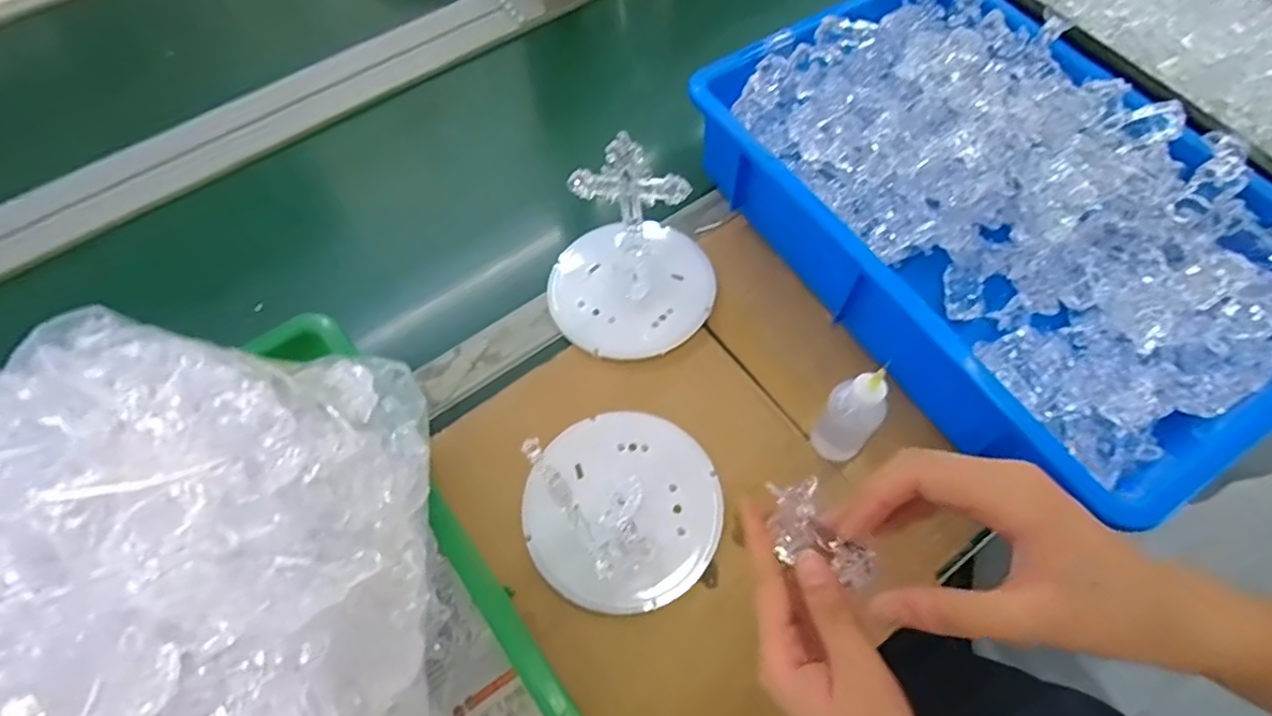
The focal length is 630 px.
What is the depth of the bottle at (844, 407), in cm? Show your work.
Opposite edges: (887, 364), (838, 462)
Actual size ≈ 7.0 cm
Size in pixels = sqrt((887 - 838)^2 + (462 - 364)^2) = 110 px
Depth = focal length * actual size / size in pixels = 630 * 7.0 / 110 = 40.1 cm
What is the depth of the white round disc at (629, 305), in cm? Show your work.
Opposite edges: (547, 290), (717, 290)
Actual size ≈ 13.4 cm
Size in pixels = 717 - 547 = 170 px
Depth = focal length * actual size / size in pixels = 630 * 13.4 / 170 = 49.7 cm
